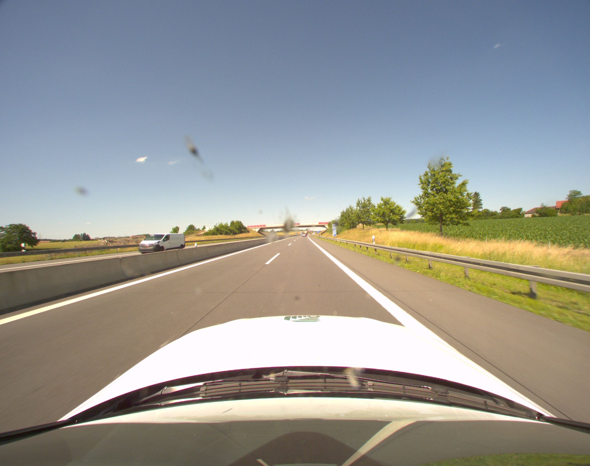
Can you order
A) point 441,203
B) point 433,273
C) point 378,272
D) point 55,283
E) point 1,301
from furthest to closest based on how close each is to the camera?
point 441,203, point 378,272, point 433,273, point 55,283, point 1,301

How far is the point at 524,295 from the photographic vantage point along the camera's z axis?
17.1ft

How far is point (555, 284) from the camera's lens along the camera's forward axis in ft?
13.9

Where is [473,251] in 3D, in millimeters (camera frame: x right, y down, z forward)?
(9858, 1124, 12492)

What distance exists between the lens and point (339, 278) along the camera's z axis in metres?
7.38

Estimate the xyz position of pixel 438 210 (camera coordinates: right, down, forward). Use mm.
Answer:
(13065, -1967, 20697)

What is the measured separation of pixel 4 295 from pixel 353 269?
9467mm

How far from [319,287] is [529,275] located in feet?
15.3

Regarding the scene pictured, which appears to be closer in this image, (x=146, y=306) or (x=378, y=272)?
(x=146, y=306)

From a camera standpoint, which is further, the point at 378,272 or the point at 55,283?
the point at 378,272

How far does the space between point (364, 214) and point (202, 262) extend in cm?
4195

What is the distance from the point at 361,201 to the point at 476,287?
4458cm

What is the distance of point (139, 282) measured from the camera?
23.4 ft

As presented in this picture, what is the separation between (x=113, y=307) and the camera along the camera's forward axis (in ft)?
15.4

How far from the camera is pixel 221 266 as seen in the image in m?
10.5

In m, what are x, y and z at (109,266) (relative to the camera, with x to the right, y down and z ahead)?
(-6.34, 1.15, 7.37)

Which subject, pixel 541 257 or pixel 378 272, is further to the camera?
pixel 541 257

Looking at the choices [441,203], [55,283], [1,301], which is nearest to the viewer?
[1,301]

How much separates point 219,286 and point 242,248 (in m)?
16.7

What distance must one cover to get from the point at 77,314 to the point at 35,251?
19310 mm

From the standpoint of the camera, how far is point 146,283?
7069mm

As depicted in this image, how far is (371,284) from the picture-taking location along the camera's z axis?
6.31m

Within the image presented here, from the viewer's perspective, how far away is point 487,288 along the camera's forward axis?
5433 mm
